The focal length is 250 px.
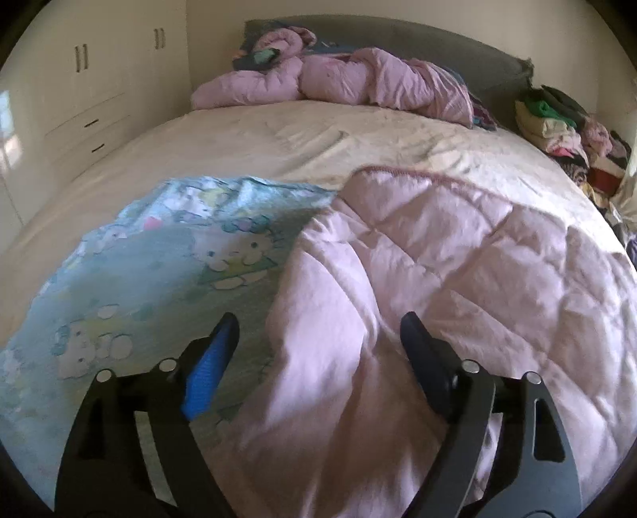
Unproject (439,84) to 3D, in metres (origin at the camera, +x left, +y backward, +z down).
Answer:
(-0.498, -0.733, -0.696)

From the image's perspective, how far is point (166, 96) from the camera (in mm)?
1499

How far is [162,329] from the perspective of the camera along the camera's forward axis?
0.175 meters

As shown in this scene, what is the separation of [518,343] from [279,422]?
0.111 m

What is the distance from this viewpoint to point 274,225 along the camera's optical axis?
262 millimetres

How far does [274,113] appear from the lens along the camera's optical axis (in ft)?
2.555

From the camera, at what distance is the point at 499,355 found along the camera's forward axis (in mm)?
80

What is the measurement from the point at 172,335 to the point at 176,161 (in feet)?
1.512

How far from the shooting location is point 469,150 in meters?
0.557

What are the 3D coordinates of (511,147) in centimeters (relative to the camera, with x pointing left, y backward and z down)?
(-82.8, -72.6, -45.8)

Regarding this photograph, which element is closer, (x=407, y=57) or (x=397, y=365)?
(x=397, y=365)

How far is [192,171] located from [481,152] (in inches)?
30.40

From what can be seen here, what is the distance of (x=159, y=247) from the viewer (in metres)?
0.247

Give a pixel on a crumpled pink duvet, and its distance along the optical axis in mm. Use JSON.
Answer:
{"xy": [358, 75], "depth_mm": 824}

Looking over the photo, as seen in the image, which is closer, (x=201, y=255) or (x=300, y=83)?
(x=201, y=255)

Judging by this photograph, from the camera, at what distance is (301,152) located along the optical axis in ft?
1.530

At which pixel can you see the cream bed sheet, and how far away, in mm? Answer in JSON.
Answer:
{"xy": [238, 135], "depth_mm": 592}

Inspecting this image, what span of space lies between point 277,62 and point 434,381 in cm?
130.8

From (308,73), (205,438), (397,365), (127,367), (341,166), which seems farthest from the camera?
(308,73)
